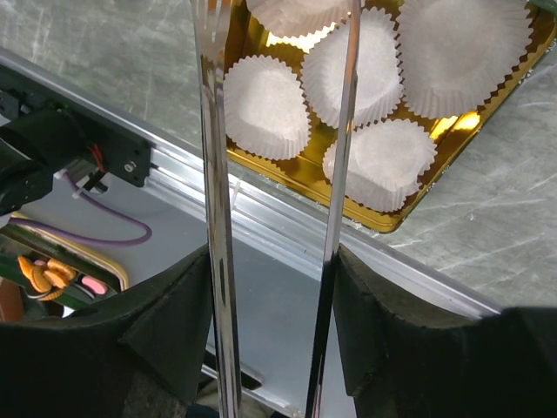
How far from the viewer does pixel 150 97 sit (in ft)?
1.09

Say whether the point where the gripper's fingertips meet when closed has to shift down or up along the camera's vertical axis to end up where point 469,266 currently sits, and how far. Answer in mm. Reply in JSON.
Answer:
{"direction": "down", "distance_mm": 39}

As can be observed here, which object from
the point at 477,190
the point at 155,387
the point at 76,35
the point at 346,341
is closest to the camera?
the point at 155,387

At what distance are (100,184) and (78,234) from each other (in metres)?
0.16

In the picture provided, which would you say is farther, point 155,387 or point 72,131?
point 72,131

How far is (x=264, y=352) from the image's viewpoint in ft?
1.94

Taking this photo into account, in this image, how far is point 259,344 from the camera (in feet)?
1.90

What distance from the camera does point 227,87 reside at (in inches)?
10.39

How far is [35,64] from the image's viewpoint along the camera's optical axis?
0.36 m

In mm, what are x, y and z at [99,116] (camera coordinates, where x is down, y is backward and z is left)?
(-98, -366, 200)

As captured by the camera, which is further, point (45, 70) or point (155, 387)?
point (45, 70)

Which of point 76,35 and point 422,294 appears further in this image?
point 422,294

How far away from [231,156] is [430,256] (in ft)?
0.71

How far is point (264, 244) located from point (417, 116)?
0.760 ft

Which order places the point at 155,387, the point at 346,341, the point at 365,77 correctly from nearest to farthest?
1. the point at 155,387
2. the point at 346,341
3. the point at 365,77

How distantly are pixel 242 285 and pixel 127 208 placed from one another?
0.19 m

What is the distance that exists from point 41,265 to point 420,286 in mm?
623

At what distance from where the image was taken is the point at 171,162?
0.38 meters

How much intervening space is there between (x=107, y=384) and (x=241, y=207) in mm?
325

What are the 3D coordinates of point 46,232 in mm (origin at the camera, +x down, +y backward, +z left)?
(42, -558, 393)

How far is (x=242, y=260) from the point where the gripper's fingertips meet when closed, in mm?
302

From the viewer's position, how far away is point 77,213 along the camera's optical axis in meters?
0.51

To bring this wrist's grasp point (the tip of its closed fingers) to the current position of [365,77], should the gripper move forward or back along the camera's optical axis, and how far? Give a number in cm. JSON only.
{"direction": "forward", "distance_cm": 7.6}

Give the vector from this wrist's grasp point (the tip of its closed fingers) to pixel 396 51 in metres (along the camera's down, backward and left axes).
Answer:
(-0.113, -0.058, -0.073)

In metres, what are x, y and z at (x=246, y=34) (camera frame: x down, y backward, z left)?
(-0.123, -0.243, 0.027)

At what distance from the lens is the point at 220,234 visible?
13.1 centimetres

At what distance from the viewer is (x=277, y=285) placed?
0.45 m
